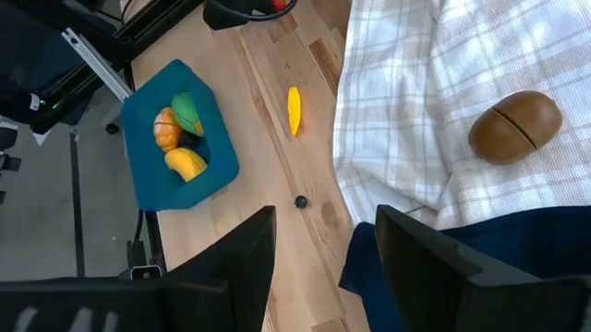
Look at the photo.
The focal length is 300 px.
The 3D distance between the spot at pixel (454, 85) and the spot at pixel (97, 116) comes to 239.3 centimetres.
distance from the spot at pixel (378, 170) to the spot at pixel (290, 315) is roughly 18.7 centimetres
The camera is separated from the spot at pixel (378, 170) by 31.7 centimetres.
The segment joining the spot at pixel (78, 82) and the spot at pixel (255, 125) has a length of 47.3 centimetres.
